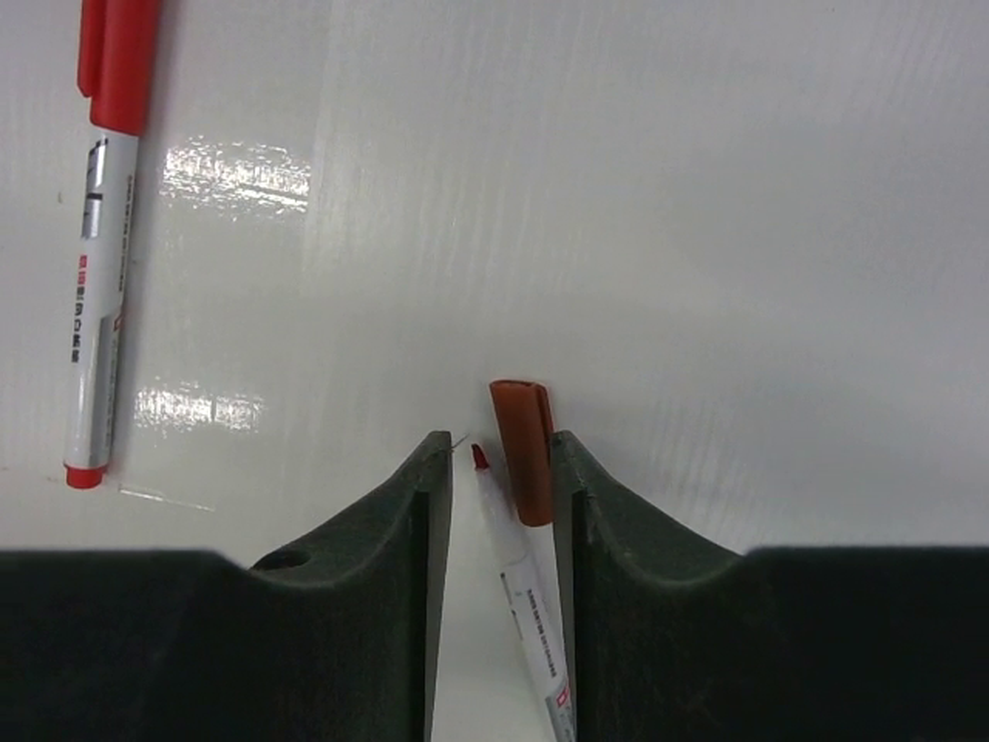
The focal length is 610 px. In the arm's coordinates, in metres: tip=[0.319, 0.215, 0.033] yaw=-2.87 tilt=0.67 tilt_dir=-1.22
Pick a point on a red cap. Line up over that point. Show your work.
Red cap: pixel (118, 30)
Going straight down, the gripper lands at: (503, 428)
Offset right in the image ~ -0.088 m
Offset up in the image ~ 0.097 m
Image right, in the arm's axes = (cos(yaw), sin(yaw)) = (cos(-2.87), sin(-2.87)) = (-0.963, -0.268)
Image up, in the arm's axes = (-sin(yaw), cos(yaw)) = (0.268, -0.963)
Move = offset right * image right + offset up * image up = -0.088 * (-0.963, -0.268) + 0.097 * (0.268, -0.963) = (0.111, -0.070) m
Target = tip + move = (0.319, 0.215) + (0.111, -0.070) = (0.430, 0.145) m
Length of the move = sqrt(0.111**2 + (-0.070)**2) = 0.131 m
Lined up before the move (within 0.02 m)? 0.131 >= 0.02, so no
